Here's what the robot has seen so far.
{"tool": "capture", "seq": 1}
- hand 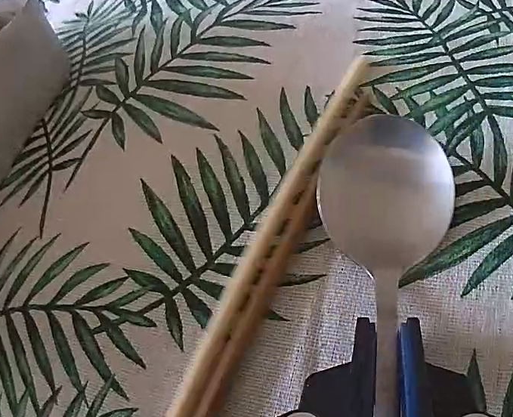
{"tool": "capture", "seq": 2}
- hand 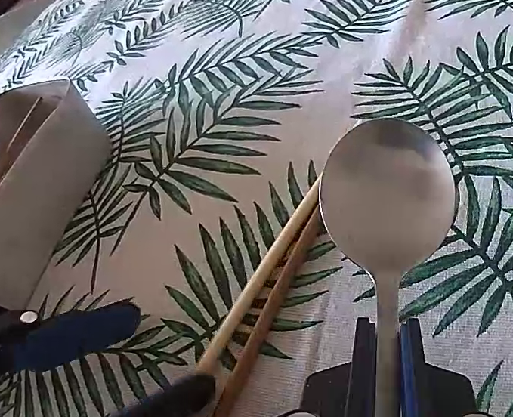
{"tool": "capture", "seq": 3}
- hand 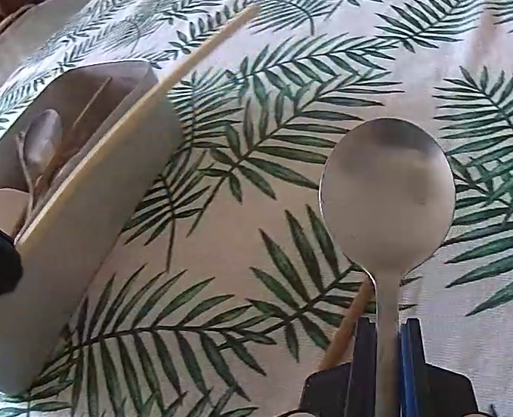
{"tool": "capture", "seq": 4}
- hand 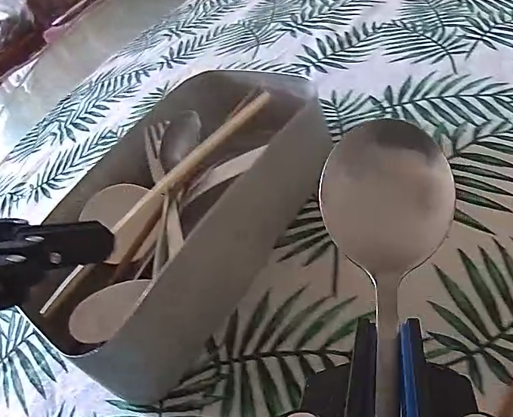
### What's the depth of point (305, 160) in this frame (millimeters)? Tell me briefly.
270 millimeters from the camera.

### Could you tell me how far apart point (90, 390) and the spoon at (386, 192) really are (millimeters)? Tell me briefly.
They're about 205 millimeters apart.

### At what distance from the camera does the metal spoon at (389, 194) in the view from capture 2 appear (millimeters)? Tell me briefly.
Maybe 140 millimeters.

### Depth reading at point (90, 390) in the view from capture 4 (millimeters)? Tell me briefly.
About 244 millimeters from the camera.

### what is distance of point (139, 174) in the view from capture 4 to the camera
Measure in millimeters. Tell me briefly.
The camera is 321 millimeters from point (139, 174) in the view from capture 4.

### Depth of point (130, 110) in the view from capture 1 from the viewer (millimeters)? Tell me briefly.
211 millimeters from the camera.

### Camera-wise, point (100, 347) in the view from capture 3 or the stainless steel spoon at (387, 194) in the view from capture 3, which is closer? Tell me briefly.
It's the stainless steel spoon at (387, 194) in the view from capture 3.

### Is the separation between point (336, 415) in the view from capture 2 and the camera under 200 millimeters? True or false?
True.

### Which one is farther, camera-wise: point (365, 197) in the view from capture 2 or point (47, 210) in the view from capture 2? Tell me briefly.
Point (47, 210) in the view from capture 2 is further.

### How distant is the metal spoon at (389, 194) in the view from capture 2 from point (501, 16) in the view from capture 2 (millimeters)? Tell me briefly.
About 194 millimeters apart.

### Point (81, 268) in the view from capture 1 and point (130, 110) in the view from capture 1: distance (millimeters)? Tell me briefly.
About 79 millimeters.

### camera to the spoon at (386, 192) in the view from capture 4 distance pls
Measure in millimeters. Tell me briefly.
About 140 millimeters from the camera.

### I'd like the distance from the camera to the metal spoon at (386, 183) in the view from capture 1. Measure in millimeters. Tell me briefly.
It's roughly 141 millimeters from the lens.

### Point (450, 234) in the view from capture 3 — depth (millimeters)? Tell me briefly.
Looks like 185 millimeters.

